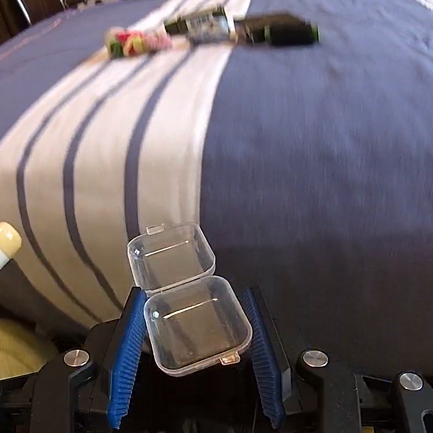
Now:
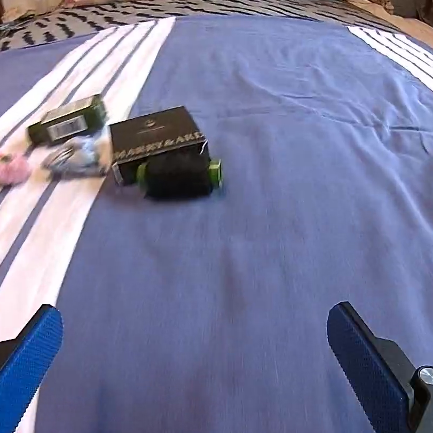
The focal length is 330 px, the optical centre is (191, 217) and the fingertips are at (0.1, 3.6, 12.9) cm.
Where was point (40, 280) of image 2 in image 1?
[204, 75]
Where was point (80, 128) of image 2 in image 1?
[211, 23]
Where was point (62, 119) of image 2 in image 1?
[196, 15]
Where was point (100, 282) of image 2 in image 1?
[248, 72]
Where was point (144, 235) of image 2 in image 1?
[274, 57]
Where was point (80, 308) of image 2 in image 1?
[239, 81]
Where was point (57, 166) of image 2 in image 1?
[199, 36]
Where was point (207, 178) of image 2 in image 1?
[311, 34]
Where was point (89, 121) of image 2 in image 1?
[216, 20]
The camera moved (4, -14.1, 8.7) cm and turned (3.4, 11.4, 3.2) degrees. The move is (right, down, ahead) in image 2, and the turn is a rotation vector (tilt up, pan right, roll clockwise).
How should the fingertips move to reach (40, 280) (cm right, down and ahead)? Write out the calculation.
Match in image 1: (204, 75)
Lens distortion: too large to triangulate
Estimated depth ≈ 17.6 cm
Right of the camera ≈ -8.8 cm
Down from the camera ≈ 3.6 cm
From the fingertips = (right, down, depth) - fingertips = (-8.8, 3.6, 17.6) - (0.1, 3.6, 12.9) = (-8.9, 0.0, 4.7) cm
Between the fingers? no
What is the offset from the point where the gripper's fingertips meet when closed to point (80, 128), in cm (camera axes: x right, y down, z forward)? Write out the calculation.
Match in image 1: (211, 23)
Lens distortion: too large to triangulate
Estimated depth ≈ 29.0 cm
Right of the camera ≈ -10.5 cm
Down from the camera ≈ -8.4 cm
From the fingertips = (right, down, depth) - fingertips = (-10.5, -8.4, 29.0) - (0.1, 3.6, 12.9) = (-10.6, -12.0, 16.1) cm
Between the fingers? no
